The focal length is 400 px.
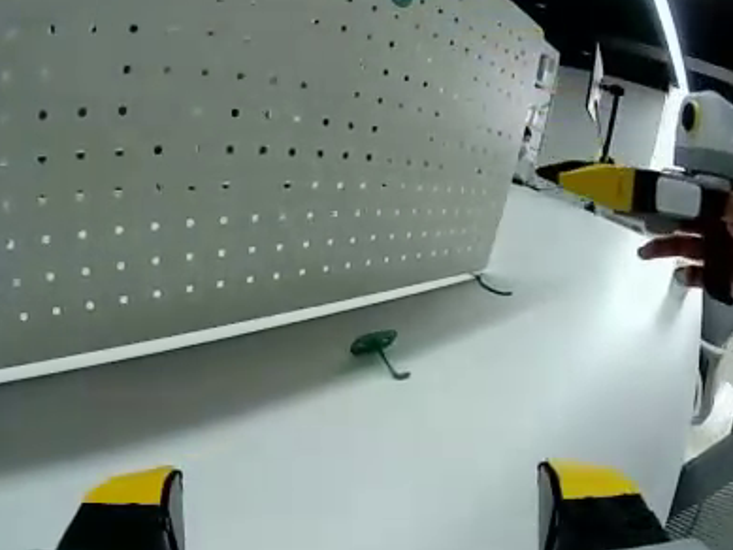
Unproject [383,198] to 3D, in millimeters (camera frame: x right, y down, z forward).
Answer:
(16, -72, 372)

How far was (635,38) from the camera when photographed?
129.91 inches

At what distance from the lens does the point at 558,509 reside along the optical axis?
0.248ft

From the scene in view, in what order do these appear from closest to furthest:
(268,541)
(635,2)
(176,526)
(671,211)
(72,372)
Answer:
(176,526), (268,541), (671,211), (72,372), (635,2)

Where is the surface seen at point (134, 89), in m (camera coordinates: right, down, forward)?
(-0.139, -0.113, 0.192)

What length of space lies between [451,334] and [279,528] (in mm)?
271

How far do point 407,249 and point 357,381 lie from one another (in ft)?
0.58

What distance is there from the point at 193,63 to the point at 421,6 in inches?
8.27

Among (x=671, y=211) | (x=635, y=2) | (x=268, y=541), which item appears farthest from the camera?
(x=635, y=2)

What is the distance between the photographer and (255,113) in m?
0.25

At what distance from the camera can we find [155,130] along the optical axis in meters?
0.21

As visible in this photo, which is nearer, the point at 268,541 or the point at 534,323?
the point at 268,541

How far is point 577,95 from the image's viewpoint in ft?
14.39

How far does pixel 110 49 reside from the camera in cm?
17.0

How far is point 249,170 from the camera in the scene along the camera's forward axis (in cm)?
27.1

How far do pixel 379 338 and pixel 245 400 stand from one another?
0.13 m

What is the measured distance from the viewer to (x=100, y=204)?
208mm

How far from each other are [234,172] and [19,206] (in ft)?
0.50

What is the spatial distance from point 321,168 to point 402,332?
0.17 m

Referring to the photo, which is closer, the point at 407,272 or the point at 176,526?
the point at 176,526

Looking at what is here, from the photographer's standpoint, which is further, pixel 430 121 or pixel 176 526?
pixel 430 121

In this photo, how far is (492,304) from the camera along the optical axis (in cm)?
49.0

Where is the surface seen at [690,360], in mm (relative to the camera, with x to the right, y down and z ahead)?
(490, 125, 443)
